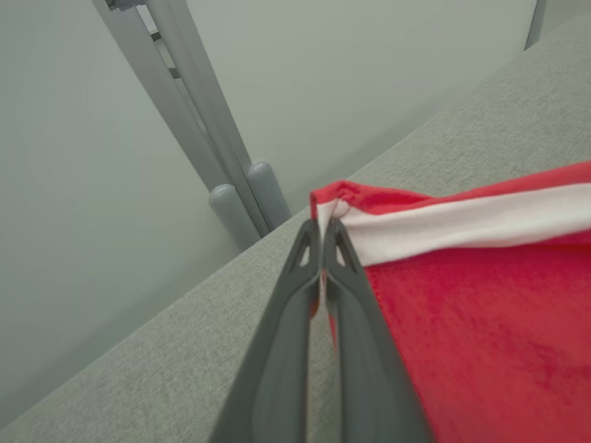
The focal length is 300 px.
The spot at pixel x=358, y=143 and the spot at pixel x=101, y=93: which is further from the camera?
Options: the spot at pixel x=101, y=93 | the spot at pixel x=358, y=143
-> the spot at pixel x=358, y=143
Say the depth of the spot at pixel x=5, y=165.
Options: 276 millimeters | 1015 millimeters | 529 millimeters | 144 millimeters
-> 276 millimeters
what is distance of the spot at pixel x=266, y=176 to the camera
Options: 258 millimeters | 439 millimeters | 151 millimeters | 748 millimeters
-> 439 millimeters
